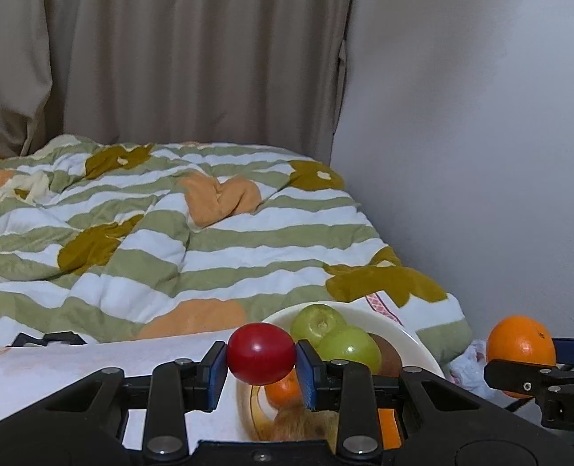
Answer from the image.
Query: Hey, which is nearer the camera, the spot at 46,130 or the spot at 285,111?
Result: spot at 46,130
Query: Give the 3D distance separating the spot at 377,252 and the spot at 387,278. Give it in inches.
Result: 6
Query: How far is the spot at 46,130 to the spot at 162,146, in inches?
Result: 20
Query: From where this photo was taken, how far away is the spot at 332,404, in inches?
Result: 4
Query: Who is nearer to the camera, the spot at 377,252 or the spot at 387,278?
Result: spot at 387,278
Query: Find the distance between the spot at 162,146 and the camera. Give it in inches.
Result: 42
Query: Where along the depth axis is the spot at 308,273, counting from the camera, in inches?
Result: 24
